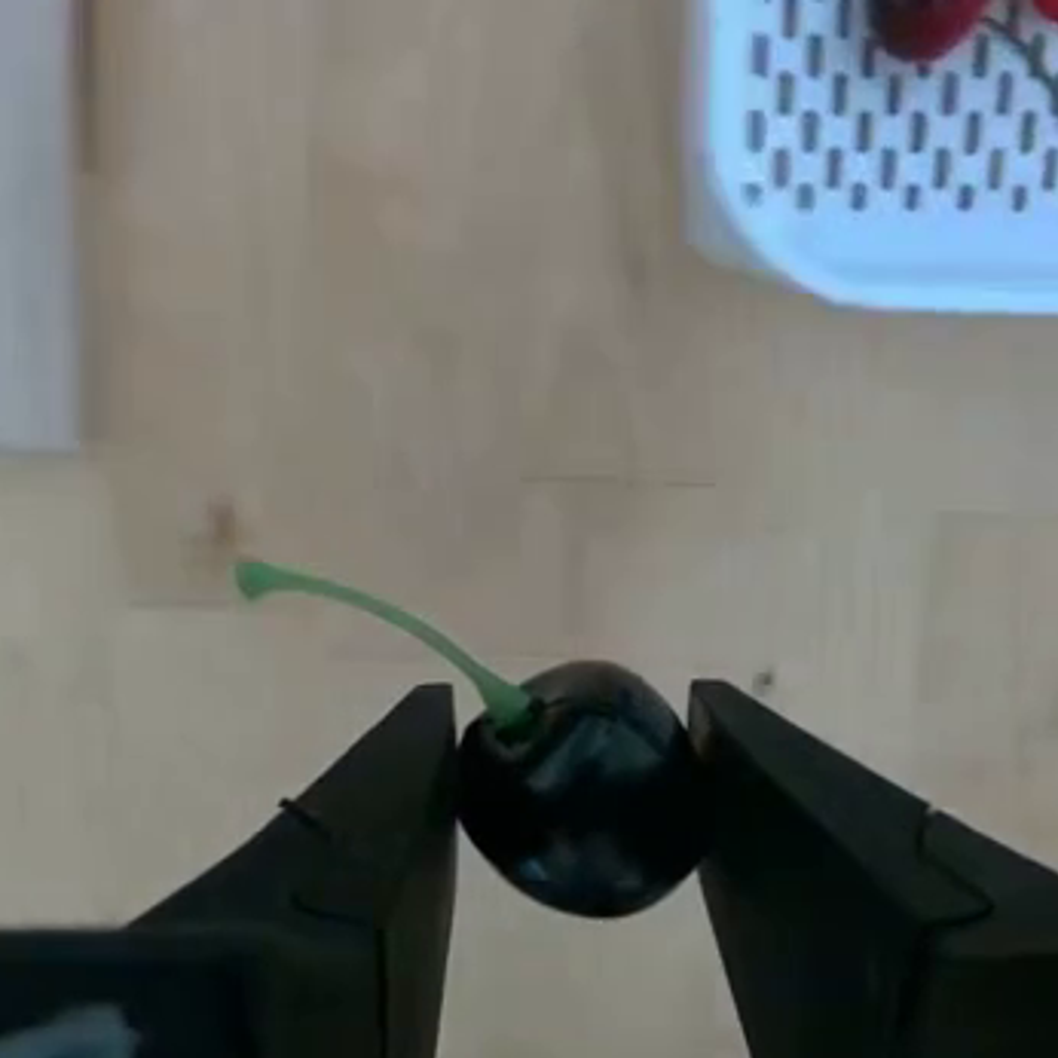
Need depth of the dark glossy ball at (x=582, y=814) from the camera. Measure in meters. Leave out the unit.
0.089
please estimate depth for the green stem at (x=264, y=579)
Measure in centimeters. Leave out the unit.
22.6
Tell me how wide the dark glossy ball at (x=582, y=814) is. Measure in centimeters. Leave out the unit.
2.1
